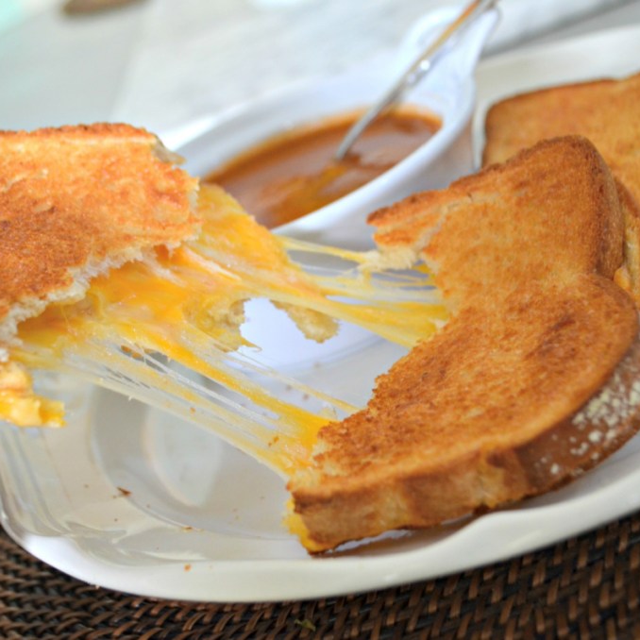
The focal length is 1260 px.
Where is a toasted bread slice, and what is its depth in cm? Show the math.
Position in the image: (501, 352)
Edge pixels: (324, 549), (616, 187)
Size in the image = √((616 − 324)² + (549 − 187)²) = 465 px
True size ≈ 10.2 cm
Depth = focal length × true size / size in the image = 1260 × 10.2 / 465 = 27.6 cm
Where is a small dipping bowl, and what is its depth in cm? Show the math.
Position in the image: (356, 98)
Edge pixels: (193, 174), (472, 84)
Size in the image = √((472 − 193)² + (174 − 84)²) = 293 px
True size ≈ 9.5 cm
Depth = focal length × true size / size in the image = 1260 × 9.5 / 293 = 40.9 cm
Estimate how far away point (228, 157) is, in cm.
42.2
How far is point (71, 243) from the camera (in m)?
0.31
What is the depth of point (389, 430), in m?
0.28
